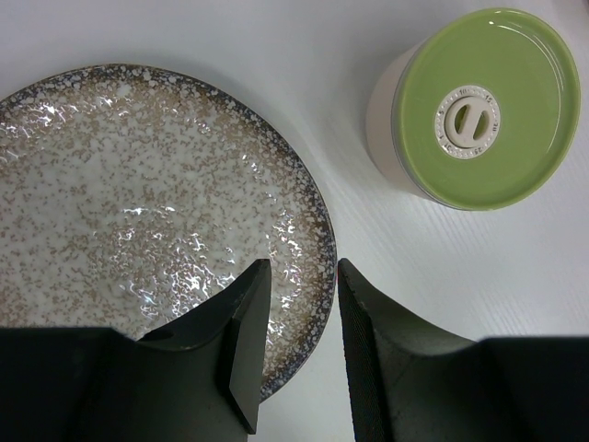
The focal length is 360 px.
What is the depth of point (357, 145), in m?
0.27
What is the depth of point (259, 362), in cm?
11.3
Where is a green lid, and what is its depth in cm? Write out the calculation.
Pixel: (500, 57)
Endpoints: (416, 181), (559, 37)
Span in the image = sqrt((559 - 416)**2 + (181 - 37)**2) = 203 px
Actual span ~ 11.6 cm
Depth = focal length * actual span / span in the image = 360 * 11.6 / 203 = 20.6 cm
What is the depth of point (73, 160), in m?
0.24
